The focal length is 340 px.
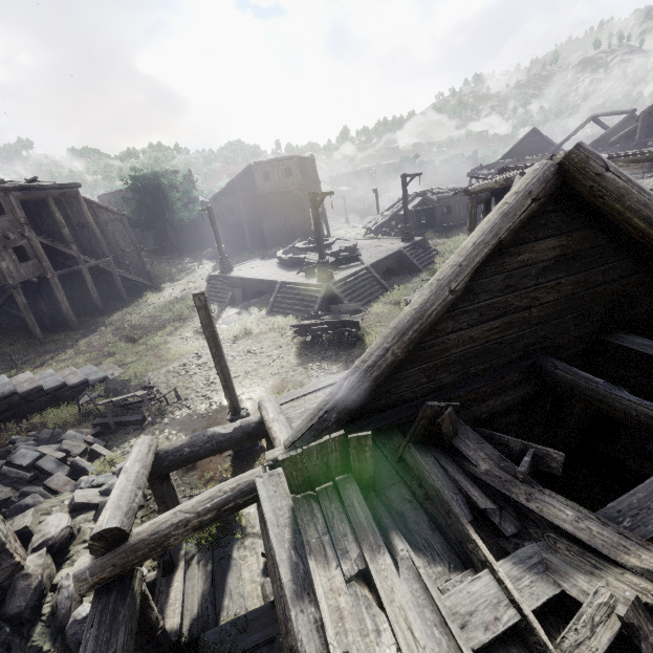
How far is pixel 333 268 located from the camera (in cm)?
2079

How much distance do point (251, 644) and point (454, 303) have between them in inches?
238

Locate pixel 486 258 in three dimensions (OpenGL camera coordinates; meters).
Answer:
(2.21, 0.94, -4.62)

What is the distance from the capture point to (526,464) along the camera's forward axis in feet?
11.6

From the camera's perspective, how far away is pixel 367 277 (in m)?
20.1

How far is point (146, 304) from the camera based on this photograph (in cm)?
2663

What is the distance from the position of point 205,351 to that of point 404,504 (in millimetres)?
14463

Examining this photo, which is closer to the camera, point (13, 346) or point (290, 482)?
point (290, 482)

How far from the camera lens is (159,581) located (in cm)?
581

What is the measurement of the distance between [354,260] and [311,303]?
535cm

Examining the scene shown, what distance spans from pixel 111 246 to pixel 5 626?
2939 centimetres

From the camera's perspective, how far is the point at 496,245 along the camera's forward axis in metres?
4.47

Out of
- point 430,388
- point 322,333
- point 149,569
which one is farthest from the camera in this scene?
point 322,333

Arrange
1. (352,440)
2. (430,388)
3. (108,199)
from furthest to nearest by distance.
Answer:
(108,199), (430,388), (352,440)

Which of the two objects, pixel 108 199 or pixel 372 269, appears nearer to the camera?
pixel 372 269

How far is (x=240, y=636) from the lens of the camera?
5329 millimetres

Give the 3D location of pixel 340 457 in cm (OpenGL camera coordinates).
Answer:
(16, -151, -387)

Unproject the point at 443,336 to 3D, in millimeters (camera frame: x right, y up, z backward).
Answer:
(1734, -152, -4950)

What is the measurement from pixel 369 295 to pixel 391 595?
56.6 feet

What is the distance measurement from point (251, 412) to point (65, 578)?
232 inches

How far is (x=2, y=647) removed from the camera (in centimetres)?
561

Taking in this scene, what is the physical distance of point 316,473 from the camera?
12.6 feet

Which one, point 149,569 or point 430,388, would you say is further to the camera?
point 149,569
